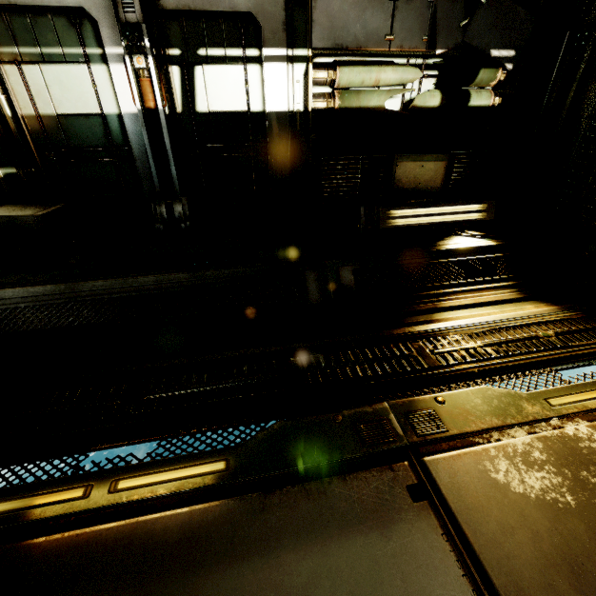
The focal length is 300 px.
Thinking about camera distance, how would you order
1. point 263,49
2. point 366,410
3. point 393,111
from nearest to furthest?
point 366,410, point 263,49, point 393,111

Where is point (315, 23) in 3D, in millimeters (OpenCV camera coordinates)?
(215, -3341, 3708)

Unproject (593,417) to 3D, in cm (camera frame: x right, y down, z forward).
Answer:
(202, 82, 209)

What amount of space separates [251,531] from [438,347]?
2014 millimetres

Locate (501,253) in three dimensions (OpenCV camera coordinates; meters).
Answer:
(2.42, -0.53, 3.63)

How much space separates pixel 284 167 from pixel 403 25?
227 cm

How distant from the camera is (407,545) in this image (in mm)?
1490

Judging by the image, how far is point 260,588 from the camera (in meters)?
1.36

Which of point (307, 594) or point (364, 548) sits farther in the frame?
point (364, 548)

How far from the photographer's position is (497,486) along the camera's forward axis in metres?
1.71

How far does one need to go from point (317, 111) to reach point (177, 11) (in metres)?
1.93

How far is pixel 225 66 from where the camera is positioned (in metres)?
3.77

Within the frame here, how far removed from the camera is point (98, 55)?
138 inches

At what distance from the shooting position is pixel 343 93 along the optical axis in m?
4.16

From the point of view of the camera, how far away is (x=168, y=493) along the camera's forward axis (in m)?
1.66

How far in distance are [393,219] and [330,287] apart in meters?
1.49

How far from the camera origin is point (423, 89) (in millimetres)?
4498

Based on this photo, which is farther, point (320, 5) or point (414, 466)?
point (320, 5)

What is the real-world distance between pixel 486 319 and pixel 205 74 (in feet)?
14.2

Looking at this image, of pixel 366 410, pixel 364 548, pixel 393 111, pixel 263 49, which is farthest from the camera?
pixel 393 111

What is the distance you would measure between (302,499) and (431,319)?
7.06 ft

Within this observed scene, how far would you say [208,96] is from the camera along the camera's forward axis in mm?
3894

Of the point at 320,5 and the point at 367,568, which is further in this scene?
the point at 320,5
